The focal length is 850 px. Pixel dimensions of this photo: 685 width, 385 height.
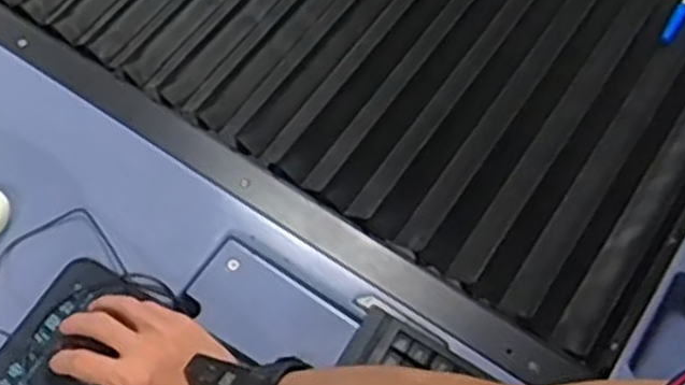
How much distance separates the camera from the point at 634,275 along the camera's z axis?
0.726m

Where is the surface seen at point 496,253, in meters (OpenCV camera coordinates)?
(0.126, 0.050, 0.715)

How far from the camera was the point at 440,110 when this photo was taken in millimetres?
794

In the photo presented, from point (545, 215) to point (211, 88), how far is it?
327 millimetres

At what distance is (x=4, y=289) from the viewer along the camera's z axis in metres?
0.721

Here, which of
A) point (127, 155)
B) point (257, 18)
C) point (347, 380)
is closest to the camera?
point (347, 380)

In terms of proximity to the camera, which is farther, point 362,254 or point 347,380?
point 362,254

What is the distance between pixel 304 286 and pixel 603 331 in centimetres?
24.0

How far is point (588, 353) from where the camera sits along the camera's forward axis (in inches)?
26.94

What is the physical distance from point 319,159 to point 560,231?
0.217 metres

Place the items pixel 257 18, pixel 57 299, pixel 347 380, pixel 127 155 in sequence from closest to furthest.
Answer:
pixel 347 380, pixel 57 299, pixel 127 155, pixel 257 18

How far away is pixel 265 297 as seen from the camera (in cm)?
69.6

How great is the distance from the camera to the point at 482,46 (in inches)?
32.34

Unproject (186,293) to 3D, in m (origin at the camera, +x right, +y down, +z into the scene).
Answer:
(-0.128, 0.082, 0.692)

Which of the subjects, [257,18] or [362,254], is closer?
[362,254]

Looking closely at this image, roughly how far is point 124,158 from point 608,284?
0.429 meters

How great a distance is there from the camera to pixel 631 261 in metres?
0.733

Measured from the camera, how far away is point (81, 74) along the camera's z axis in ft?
2.590

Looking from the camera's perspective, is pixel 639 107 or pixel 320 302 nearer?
pixel 320 302

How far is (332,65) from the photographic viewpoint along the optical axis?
0.806 metres

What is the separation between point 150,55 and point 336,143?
0.204 meters

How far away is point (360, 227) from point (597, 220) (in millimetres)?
208

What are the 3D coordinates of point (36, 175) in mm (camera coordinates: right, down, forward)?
(-278, -15, 753)
